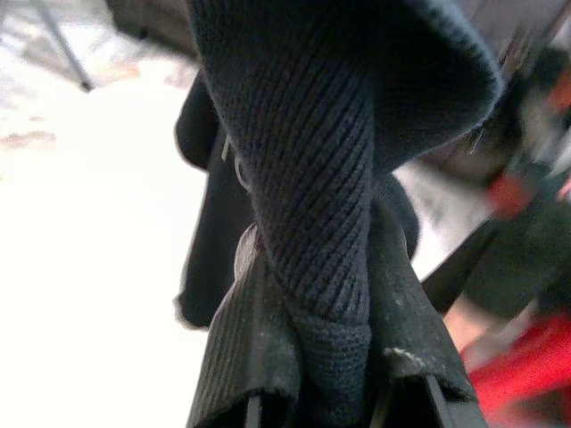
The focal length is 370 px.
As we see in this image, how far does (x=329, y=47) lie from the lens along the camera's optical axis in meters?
0.053

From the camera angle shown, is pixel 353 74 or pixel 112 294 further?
pixel 112 294

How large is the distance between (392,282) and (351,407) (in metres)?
0.021

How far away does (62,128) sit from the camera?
1106 millimetres

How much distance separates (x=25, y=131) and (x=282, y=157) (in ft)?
4.210

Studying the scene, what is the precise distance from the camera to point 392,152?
0.222 feet

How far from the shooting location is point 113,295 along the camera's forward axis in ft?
2.793

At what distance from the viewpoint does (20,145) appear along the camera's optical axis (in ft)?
3.375

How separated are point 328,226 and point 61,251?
998 millimetres

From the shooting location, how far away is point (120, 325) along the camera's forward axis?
0.818 meters

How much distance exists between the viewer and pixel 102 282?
0.862 meters

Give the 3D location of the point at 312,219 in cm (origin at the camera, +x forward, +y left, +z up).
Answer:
(5.5, -0.4, -0.1)

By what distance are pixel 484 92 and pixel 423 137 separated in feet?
0.039

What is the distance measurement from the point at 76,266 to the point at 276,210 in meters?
0.962

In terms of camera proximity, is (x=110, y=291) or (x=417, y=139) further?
(x=110, y=291)

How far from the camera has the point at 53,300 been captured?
81.5cm

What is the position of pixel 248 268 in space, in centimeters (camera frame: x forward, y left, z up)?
(6.9, 0.7, -1.1)

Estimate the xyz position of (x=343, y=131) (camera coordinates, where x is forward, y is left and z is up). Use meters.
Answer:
(0.054, -0.008, 0.012)

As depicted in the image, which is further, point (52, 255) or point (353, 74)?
point (52, 255)

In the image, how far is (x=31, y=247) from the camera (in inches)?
34.21
